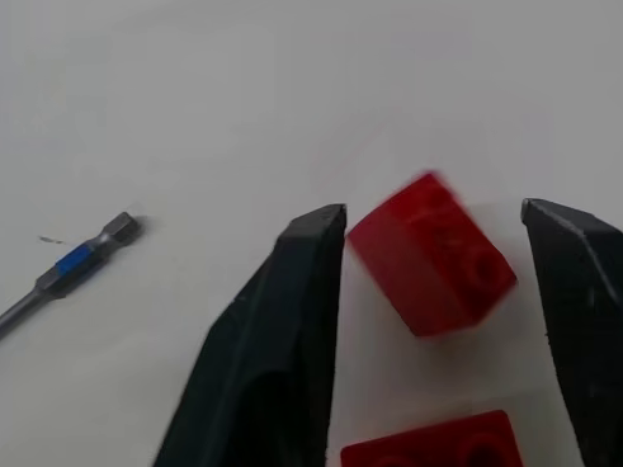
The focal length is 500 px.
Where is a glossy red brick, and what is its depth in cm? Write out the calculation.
Location: (433, 251)
Edge pixels: (388, 199), (478, 322)
Apparent size = sqrt((478 - 388)**2 + (322 - 199)**2) = 152 px
Real size ~ 3.0 cm
Depth = focal length * real size / apparent size = 500 * 3.0 / 152 = 9.9 cm
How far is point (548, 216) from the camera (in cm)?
8.6
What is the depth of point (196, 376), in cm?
6.2
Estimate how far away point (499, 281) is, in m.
0.10
